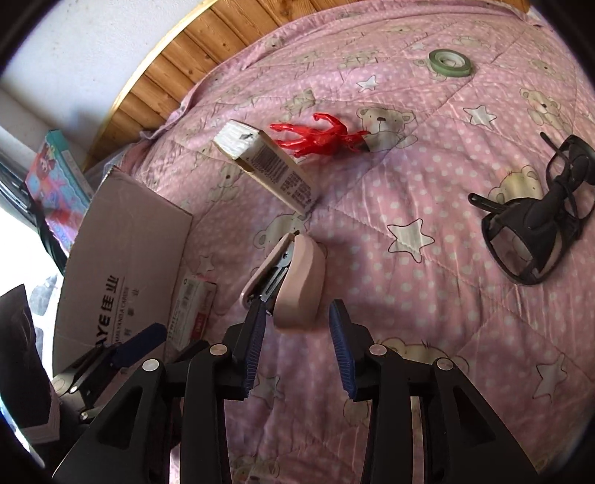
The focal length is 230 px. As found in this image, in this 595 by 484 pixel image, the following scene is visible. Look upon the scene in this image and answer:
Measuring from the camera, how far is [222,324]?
17.1 cm

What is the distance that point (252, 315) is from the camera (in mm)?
106

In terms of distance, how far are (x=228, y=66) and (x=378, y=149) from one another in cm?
49.6

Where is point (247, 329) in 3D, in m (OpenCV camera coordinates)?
(-0.020, 0.036, 0.093)

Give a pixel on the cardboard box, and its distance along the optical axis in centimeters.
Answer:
[123,257], 18.5 centimeters

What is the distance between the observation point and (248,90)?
342mm

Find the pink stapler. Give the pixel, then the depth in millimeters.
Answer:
(294, 283), 126 millimeters

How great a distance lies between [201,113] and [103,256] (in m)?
0.392

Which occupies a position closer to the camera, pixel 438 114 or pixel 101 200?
pixel 438 114

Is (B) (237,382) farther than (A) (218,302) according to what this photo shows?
No

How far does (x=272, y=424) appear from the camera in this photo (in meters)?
0.117

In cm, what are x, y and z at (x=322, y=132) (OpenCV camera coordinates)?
(2.4, -9.9, 18.1)

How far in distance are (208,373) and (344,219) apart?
0.399ft

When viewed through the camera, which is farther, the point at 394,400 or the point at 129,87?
the point at 129,87

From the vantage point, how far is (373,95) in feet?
0.598

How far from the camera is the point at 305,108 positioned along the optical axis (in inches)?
8.91

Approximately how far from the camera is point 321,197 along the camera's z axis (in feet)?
0.550

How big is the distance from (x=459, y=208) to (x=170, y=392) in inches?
6.69

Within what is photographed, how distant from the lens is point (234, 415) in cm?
13.2

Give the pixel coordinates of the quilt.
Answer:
(428, 156)
